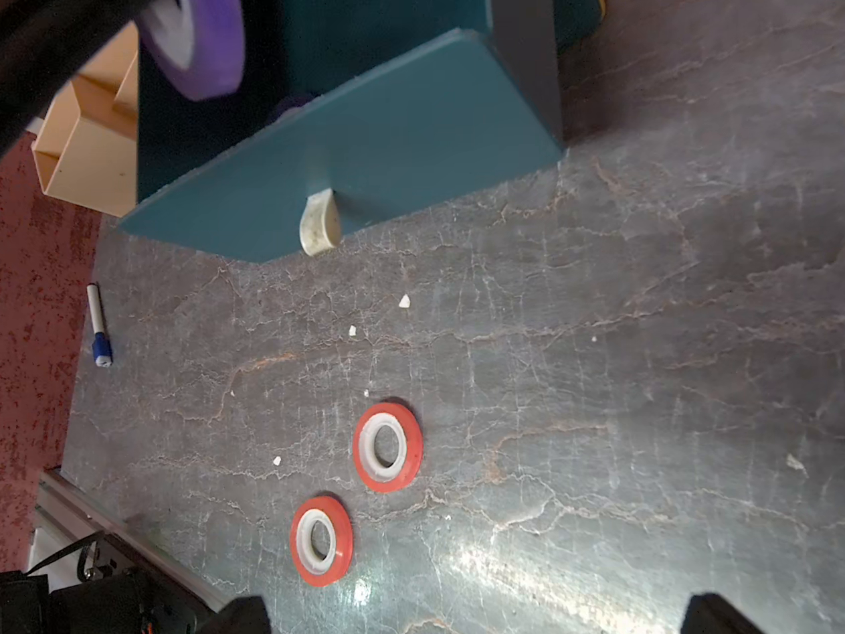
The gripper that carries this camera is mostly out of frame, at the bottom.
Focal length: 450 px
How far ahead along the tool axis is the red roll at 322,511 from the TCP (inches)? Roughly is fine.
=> 7
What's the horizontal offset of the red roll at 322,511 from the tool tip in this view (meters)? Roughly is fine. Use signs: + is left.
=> 0.10
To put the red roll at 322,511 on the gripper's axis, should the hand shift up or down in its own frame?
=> down
